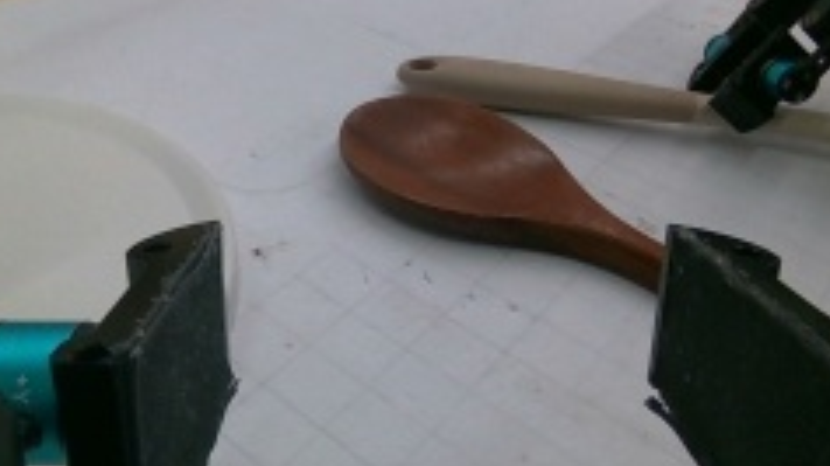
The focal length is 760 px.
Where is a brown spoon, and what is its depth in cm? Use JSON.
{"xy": [485, 183], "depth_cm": 28.2}
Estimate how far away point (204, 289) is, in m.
0.10
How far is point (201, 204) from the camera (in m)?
0.27
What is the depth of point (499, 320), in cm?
24.9
